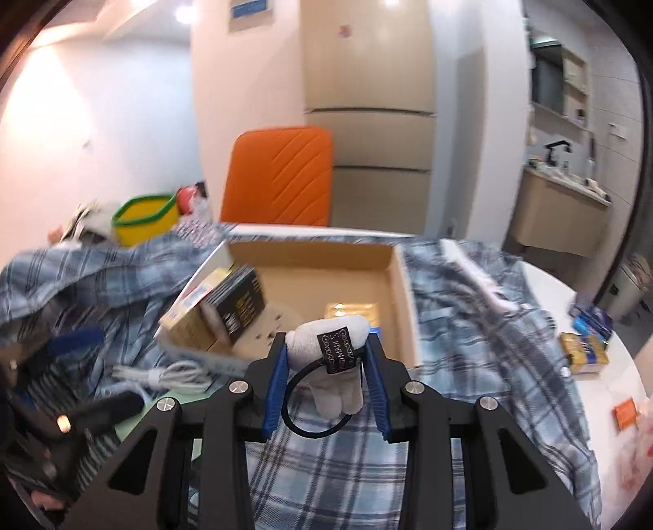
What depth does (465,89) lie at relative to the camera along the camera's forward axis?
34.37 inches

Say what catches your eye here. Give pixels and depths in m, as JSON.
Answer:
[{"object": "box", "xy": [402, 294], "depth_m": 0.251}, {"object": "white plush", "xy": [332, 363], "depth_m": 0.103}]

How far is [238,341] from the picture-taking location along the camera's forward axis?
21.8cm

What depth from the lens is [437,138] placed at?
47.74 inches

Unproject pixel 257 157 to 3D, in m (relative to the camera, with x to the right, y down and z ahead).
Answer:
(-0.187, -0.319, 0.609)

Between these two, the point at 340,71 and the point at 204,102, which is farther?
the point at 204,102

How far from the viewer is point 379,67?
0.673m

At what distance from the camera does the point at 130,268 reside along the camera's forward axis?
0.837 ft

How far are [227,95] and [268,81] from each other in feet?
0.972

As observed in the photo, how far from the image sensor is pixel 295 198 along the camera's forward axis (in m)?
0.597

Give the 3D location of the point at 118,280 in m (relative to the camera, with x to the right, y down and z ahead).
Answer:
(-0.263, 0.007, 0.237)

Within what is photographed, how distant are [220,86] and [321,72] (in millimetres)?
917

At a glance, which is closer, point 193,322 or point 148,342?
point 193,322

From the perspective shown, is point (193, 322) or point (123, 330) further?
point (123, 330)

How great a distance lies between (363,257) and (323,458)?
0.787 feet

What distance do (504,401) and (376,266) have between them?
0.228 metres

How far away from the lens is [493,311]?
0.744 feet

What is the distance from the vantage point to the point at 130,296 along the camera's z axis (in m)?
0.240
